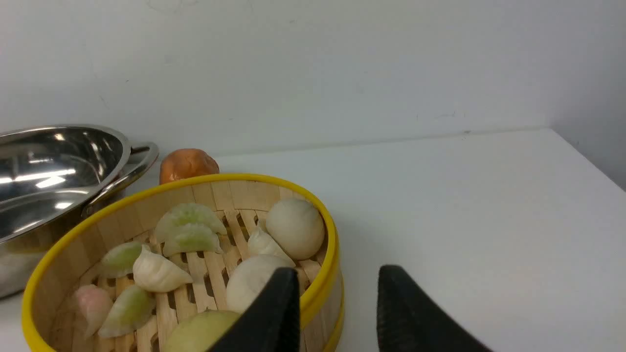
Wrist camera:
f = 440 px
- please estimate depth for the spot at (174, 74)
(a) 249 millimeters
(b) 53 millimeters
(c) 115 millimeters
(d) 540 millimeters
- (d) 540 millimeters
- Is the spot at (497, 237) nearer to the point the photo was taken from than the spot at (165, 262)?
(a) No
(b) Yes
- (a) No
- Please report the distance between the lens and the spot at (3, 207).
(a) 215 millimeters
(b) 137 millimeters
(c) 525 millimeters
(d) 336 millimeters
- (c) 525 millimeters
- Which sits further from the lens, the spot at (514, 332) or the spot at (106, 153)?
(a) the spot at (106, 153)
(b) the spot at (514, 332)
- (a) the spot at (106, 153)
